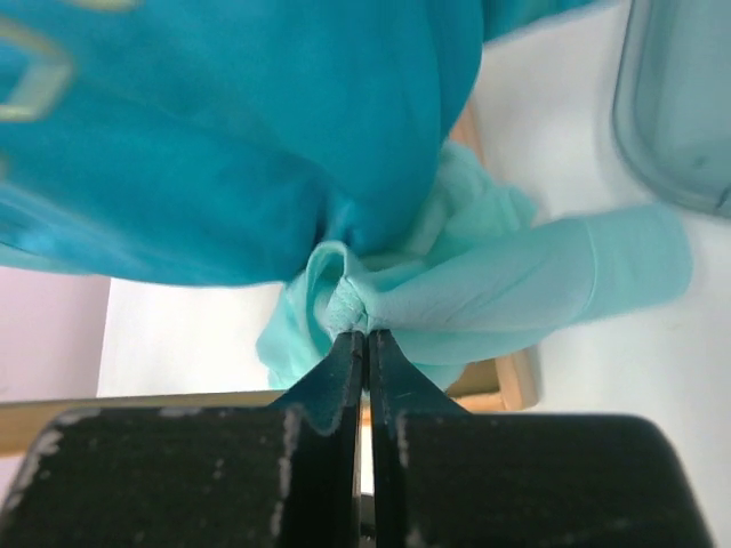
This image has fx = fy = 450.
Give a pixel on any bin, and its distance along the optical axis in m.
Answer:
<674, 103>, 0.364 meters
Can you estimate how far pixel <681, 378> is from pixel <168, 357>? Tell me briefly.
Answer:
The Euclidean distance from pixel <168, 357> to pixel <681, 378> measures 0.649 meters.
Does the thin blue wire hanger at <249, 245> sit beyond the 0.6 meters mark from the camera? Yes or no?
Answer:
I can't see the thin blue wire hanger here.
